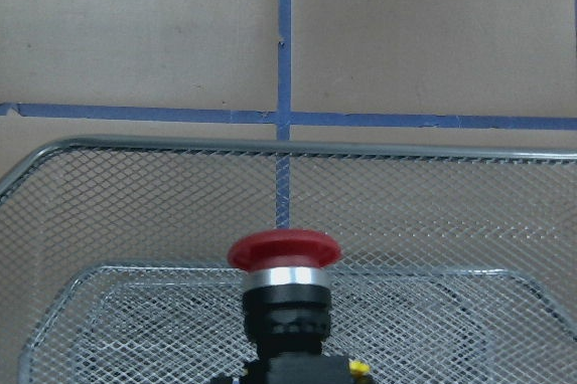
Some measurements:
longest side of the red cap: 1.6 inches
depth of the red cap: 6.5 inches
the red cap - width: 0.5 inches
